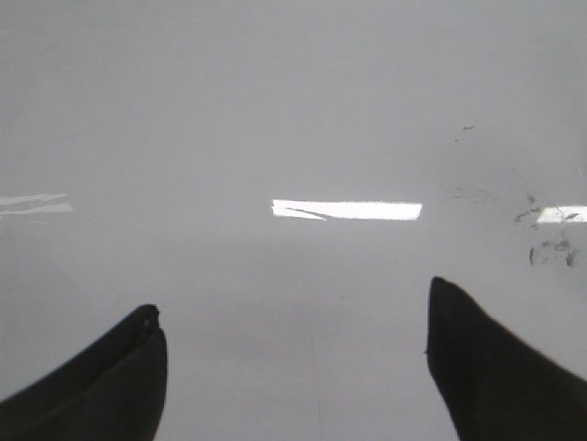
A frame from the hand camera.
How far away from the viewer does the spot at pixel x=204, y=235 sit? Tell me briefly.

Around 38.8 centimeters.

Tell me the distance from the viewpoint to the spot at pixel x=47, y=256. Tell me briefly.

Around 39.6 centimeters.

Judging from the image, how far is the spot at pixel x=520, y=60 from the spot at pixel x=194, y=130? Tell me briefly.

My estimate is 28.5 centimeters.

which one is more distant the spot at pixel x=138, y=378 or the spot at pixel x=105, y=213
Tell me briefly.

The spot at pixel x=105, y=213 is the farther one.

